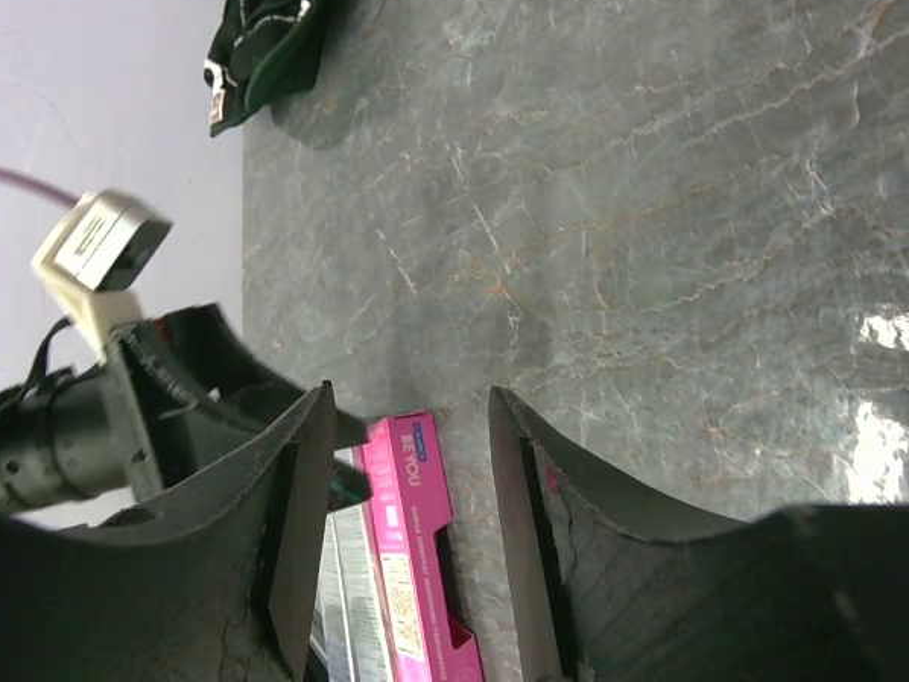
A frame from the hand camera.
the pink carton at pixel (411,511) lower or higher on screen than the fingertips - lower
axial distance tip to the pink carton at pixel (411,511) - 2 inches
